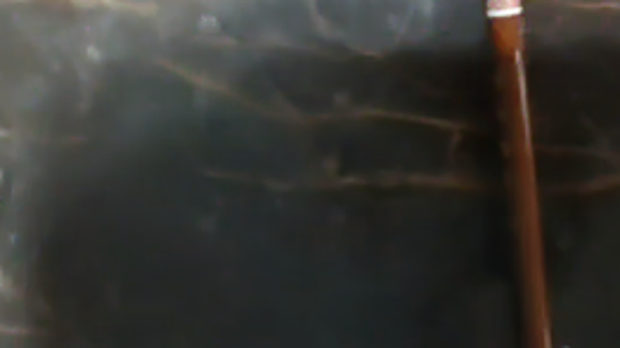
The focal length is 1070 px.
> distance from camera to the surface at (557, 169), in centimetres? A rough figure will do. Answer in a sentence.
I'd say 25 centimetres.
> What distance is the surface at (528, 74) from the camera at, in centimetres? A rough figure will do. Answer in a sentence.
That's 24 centimetres.
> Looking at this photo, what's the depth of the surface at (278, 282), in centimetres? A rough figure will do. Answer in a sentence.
It's roughly 26 centimetres from the lens.
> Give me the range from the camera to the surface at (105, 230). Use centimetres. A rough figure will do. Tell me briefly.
25 centimetres.
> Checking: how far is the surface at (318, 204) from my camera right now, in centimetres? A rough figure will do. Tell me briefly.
Estimated at 25 centimetres.
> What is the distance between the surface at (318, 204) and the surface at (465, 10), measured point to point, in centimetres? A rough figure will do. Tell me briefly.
6 centimetres
